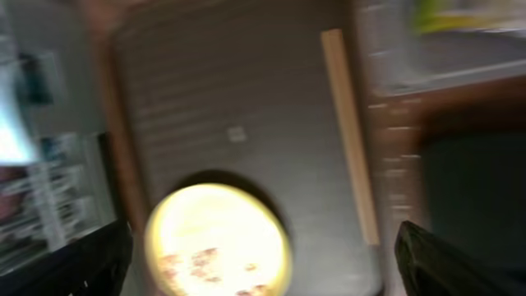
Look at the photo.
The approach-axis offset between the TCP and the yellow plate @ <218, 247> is 189 millimetres.
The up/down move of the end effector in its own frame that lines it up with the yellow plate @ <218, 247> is 191 millimetres down.
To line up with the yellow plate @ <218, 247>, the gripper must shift left.
